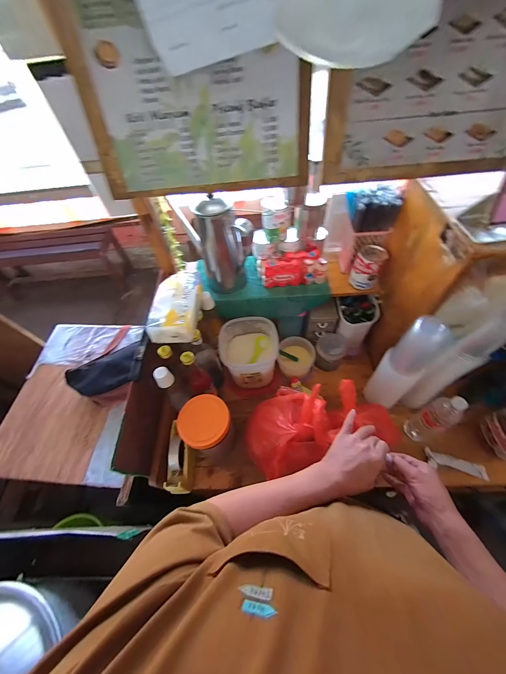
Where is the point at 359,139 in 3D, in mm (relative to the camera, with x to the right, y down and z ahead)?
(174, -322, 424)

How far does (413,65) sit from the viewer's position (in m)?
0.38

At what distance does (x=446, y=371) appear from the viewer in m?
0.63

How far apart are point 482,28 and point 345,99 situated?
0.605 ft

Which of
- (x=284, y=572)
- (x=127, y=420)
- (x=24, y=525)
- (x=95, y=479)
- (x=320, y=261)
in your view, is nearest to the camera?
(x=284, y=572)

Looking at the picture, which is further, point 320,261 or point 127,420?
point 320,261

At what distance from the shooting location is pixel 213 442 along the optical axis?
60.1cm

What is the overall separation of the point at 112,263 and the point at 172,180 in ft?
6.56

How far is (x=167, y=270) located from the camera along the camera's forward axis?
2.521ft

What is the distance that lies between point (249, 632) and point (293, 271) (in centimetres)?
71.2

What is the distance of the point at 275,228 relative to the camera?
71.7 centimetres

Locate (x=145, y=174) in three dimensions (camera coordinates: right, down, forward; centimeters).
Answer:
(-18.4, -27.7, 44.4)

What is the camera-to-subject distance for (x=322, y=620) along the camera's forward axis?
193 mm

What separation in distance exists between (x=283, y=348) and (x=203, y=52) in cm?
69.9

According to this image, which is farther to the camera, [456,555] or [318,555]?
[456,555]

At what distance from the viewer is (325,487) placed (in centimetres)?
41.6

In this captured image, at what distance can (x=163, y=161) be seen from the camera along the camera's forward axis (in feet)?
1.43

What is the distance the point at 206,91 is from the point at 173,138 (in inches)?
3.22

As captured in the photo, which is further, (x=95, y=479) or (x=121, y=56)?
(x=95, y=479)

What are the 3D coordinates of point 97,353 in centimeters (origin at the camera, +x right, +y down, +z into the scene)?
(-66.0, 7.1, 110.9)

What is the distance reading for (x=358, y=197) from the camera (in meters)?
0.66

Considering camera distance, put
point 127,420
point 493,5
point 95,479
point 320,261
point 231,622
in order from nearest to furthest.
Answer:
point 231,622 < point 493,5 < point 127,420 < point 320,261 < point 95,479

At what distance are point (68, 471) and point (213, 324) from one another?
0.68 metres
